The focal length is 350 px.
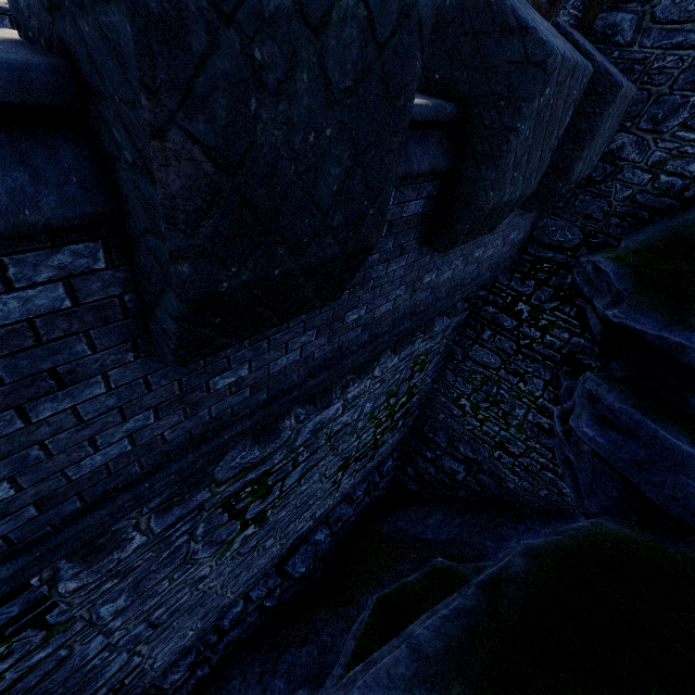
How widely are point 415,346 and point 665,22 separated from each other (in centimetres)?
637

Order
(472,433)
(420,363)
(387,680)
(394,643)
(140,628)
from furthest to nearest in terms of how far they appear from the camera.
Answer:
(472,433) > (420,363) > (140,628) > (394,643) > (387,680)

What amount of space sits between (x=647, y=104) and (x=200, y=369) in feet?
26.1

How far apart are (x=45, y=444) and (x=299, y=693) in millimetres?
8585

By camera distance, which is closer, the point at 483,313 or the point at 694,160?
the point at 694,160

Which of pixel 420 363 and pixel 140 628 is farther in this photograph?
pixel 420 363

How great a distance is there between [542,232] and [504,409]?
483 centimetres

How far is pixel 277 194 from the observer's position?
1.49 metres

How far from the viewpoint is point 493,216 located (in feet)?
12.8

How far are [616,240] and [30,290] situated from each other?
851 cm

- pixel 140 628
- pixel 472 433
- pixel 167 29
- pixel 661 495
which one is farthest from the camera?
pixel 472 433

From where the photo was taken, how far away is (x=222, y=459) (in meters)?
4.32

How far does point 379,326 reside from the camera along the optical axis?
4.34m

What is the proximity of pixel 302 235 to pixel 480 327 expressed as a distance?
8.45 meters

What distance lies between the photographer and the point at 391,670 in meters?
2.90

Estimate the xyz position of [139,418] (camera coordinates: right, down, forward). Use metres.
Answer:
(-1.38, 0.47, 2.31)

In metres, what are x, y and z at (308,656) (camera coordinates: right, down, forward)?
(-0.92, 7.38, 8.30)

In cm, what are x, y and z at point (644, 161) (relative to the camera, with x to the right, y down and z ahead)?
(511, -321, 598)

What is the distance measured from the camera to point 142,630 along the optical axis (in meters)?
5.37

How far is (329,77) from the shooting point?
1367 millimetres

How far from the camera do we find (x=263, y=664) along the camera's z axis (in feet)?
27.9

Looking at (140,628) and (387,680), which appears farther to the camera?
(140,628)

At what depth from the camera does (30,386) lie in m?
1.69
